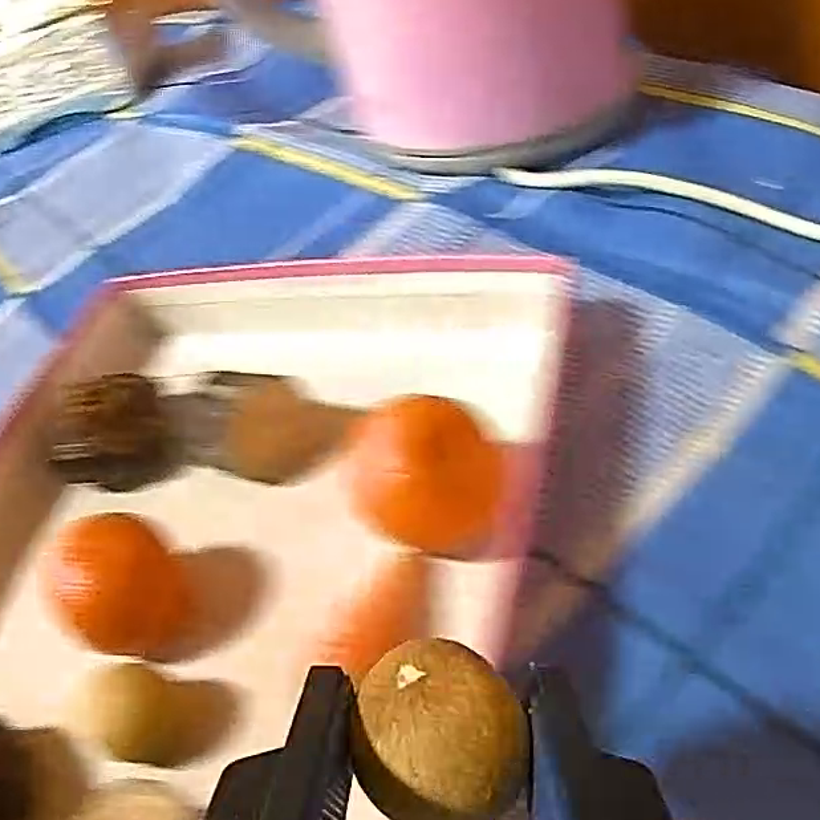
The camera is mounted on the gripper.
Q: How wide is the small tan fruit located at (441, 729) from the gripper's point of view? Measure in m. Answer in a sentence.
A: A gripper closing on the small tan fruit located at (441, 729) needs an opening of about 0.024 m.
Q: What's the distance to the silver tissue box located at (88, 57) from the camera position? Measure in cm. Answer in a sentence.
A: In this image, the depth of the silver tissue box located at (88, 57) is roughly 56.8 cm.
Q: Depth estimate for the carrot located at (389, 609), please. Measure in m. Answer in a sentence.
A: The estimated depth of the carrot located at (389, 609) from the camera is 0.199 m.
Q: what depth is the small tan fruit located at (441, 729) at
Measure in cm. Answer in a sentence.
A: From the viewpoint of this photo, the small tan fruit located at (441, 729) is 10.4 cm away.
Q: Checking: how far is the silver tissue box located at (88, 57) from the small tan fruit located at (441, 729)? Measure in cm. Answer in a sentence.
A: The real-world distance between the silver tissue box located at (88, 57) and the small tan fruit located at (441, 729) is approximately 66.0 cm.
